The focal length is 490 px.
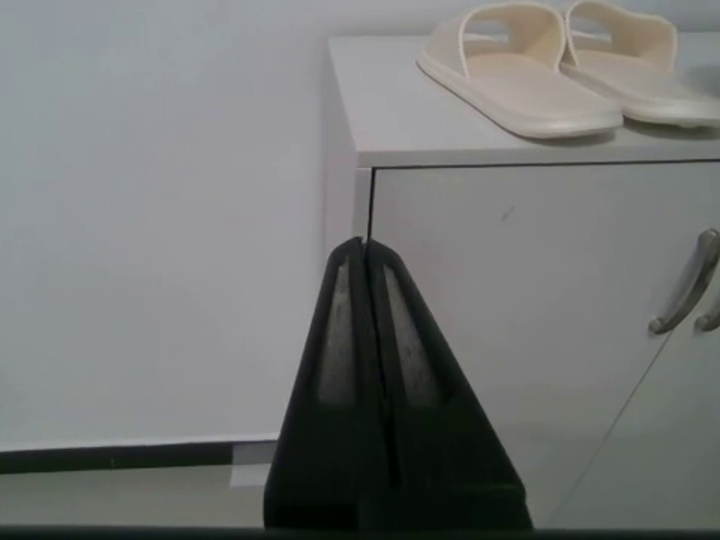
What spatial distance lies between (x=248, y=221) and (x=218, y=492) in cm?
43.6

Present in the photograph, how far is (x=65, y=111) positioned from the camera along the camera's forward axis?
0.409 meters

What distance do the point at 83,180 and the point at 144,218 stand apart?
6.5cm

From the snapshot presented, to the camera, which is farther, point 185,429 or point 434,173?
point 185,429

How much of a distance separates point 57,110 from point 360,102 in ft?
0.991

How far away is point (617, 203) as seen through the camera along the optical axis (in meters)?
0.269

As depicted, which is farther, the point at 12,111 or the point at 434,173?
the point at 12,111

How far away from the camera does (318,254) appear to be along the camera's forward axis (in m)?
0.524

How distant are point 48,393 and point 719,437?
0.723 m

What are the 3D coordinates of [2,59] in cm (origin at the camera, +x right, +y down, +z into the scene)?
(-29.4, -17.4, 37.9)

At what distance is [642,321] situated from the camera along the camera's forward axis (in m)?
0.331

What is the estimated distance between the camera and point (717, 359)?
1.209 ft

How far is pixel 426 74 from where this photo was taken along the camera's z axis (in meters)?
0.311

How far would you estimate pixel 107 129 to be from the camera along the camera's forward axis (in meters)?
0.423

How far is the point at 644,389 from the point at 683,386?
3.1cm

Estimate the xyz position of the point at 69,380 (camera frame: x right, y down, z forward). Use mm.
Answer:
(-368, 139, 588)

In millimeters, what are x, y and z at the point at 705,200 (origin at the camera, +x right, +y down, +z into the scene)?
(187, -38, 279)

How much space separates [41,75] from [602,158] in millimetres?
426

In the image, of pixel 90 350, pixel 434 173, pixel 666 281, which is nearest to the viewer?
pixel 434 173

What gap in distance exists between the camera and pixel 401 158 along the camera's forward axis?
228 mm

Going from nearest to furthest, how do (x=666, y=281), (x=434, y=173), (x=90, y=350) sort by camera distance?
(x=434, y=173) → (x=666, y=281) → (x=90, y=350)

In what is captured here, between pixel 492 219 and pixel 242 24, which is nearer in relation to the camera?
pixel 492 219

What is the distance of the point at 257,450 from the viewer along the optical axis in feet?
2.340
